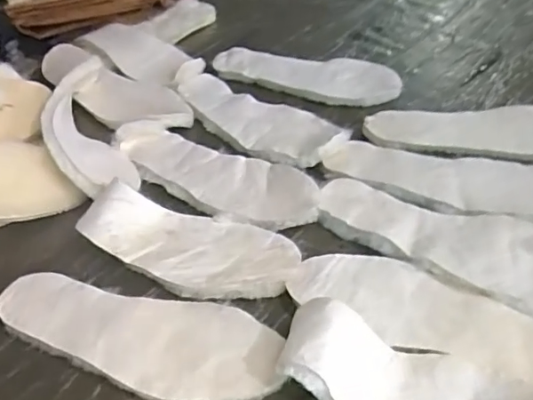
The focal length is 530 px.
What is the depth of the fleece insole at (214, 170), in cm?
61.0
